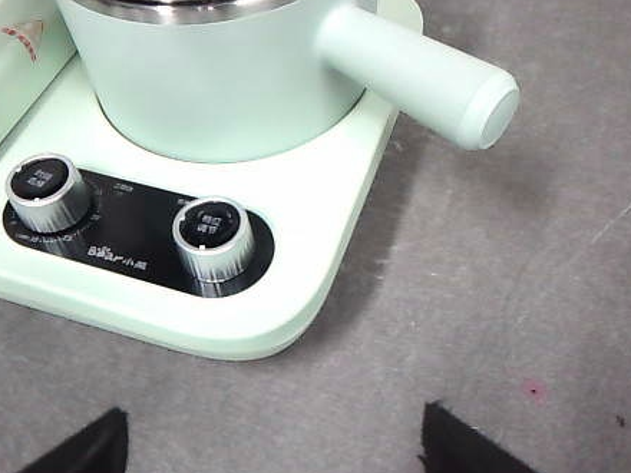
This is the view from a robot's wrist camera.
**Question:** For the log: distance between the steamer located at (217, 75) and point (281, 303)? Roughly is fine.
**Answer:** About 4 in

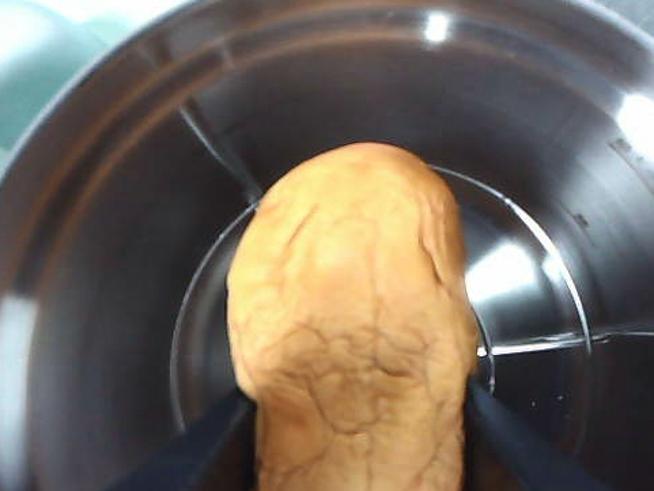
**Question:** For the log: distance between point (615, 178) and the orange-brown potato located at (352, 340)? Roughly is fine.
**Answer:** About 3 in

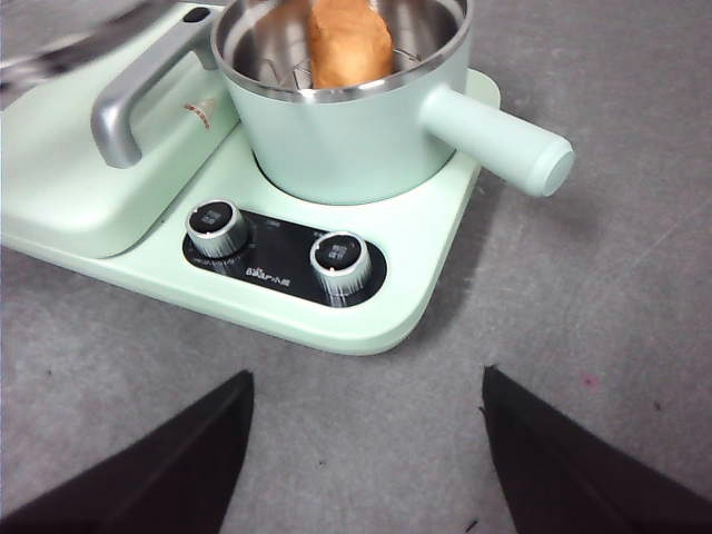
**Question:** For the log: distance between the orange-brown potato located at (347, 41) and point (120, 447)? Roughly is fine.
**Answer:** About 11 in

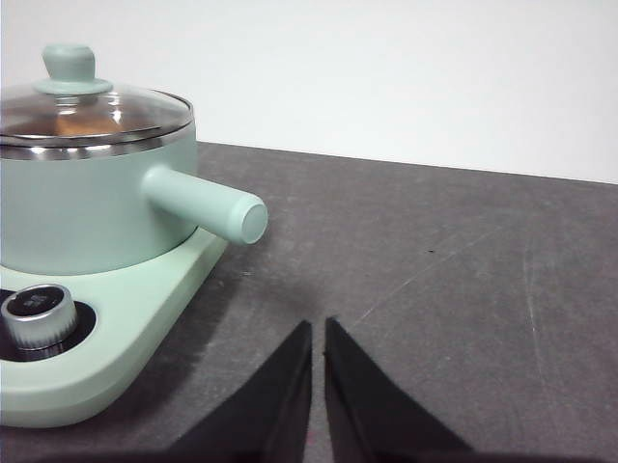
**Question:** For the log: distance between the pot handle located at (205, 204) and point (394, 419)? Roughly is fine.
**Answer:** About 8 in

